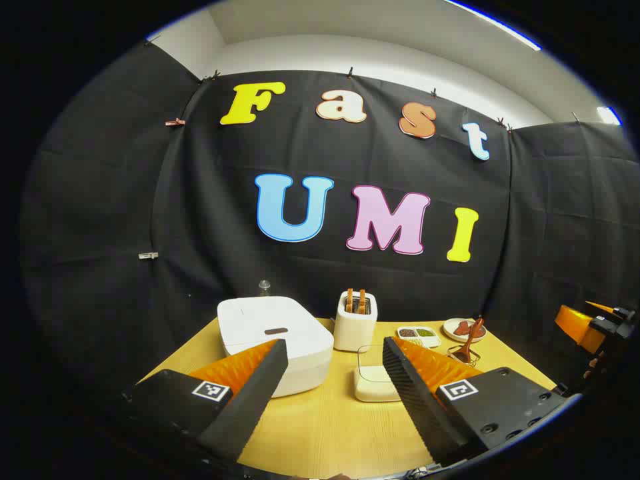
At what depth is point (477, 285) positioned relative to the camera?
2.479ft

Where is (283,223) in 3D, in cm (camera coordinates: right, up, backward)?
(-14.9, 7.6, -86.0)

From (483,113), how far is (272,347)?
1443mm

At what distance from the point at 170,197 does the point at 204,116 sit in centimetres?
48.9

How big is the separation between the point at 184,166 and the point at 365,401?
47.99 inches

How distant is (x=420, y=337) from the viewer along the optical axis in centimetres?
64.3

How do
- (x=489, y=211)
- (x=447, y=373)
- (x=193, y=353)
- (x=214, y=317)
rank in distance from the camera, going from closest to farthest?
1. (x=447, y=373)
2. (x=193, y=353)
3. (x=489, y=211)
4. (x=214, y=317)

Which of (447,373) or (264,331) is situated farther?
(264,331)

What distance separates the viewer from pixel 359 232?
844 millimetres

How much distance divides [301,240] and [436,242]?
0.557 meters

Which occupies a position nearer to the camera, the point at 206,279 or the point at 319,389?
the point at 319,389

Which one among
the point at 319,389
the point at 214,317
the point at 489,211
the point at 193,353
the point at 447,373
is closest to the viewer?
the point at 447,373

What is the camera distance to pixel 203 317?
88.5 centimetres

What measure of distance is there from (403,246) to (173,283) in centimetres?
106.6

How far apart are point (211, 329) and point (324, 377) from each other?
0.463m

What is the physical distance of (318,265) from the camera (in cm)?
85.6

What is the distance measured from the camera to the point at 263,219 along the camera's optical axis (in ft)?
2.827

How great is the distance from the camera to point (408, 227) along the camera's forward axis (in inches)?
32.15

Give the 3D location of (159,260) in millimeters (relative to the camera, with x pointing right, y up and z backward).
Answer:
(-763, -103, -793)

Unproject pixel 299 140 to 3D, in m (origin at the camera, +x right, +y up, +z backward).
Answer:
(-0.092, 0.486, -0.824)

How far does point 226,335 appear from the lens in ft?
1.215

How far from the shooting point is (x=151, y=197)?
742 millimetres

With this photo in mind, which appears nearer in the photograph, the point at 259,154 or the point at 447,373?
the point at 447,373
